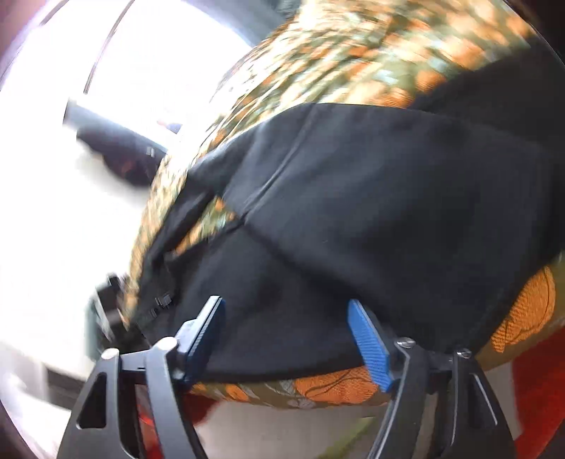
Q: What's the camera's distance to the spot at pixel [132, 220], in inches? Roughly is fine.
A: about 81 inches
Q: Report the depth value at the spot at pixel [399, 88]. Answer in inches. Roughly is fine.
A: about 5 inches
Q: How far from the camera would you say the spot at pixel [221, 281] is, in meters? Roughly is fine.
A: about 0.21 meters
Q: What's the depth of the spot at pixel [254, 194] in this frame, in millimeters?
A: about 224 millimeters
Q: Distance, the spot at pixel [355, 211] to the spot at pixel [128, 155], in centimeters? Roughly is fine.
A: about 283 centimeters
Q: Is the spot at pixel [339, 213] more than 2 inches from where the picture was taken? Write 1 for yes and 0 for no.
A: 1
